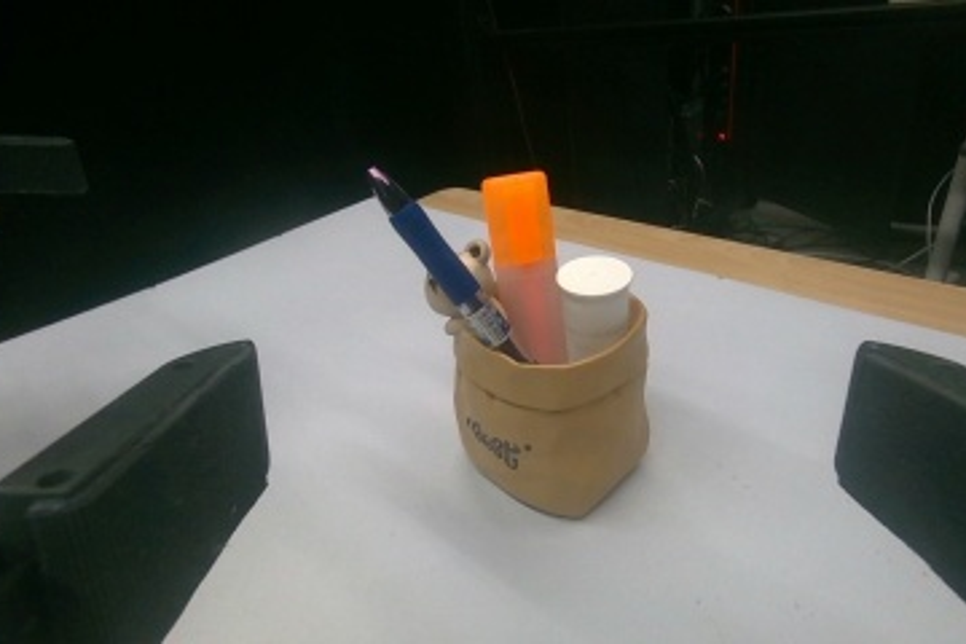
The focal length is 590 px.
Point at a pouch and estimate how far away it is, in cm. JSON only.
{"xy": [551, 417], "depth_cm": 20.9}
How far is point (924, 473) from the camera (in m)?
0.069
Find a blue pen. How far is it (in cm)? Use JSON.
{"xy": [411, 224], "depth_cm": 19.6}
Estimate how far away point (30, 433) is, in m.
0.338
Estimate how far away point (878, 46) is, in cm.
139.4
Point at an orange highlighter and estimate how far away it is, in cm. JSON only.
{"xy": [519, 218], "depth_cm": 23.2}
